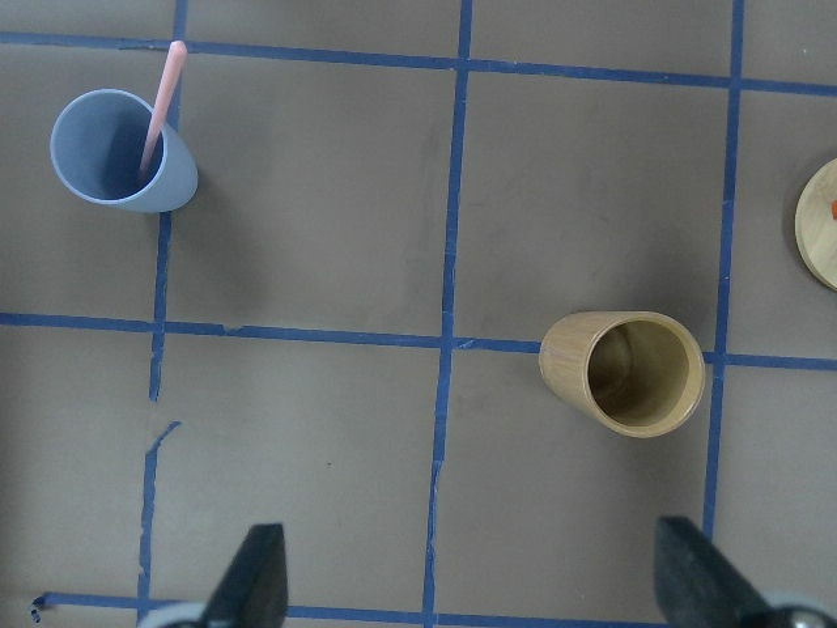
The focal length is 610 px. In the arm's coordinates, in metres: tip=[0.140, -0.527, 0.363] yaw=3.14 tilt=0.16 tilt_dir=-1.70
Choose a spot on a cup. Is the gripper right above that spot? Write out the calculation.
Cup: pixel (629, 366)
Where the gripper would land: (429, 402)
Error right in the image ~ 0.166 m
Error up in the image ~ 0.027 m
Image right, in the arm's axes = (cos(yaw), sin(yaw)) = (cos(3.14), sin(3.14)) = (-1.000, 0.002)
Image up, in the arm's axes = (-sin(yaw), cos(yaw)) = (-0.002, -1.000)
Move = error right * image right + error up * image up = 0.166 * (-1.000, 0.002) + 0.027 * (-0.002, -1.000) = (-0.166, -0.027) m
Goal = tip + move = (0.140, -0.527) + (-0.166, -0.027) = (-0.026, -0.554) m
Distance to move = sqrt((-0.166)**2 + (-0.027)**2) = 0.168 m
Lined up (within 0.02 m)? 0.168 >= 0.02, so no
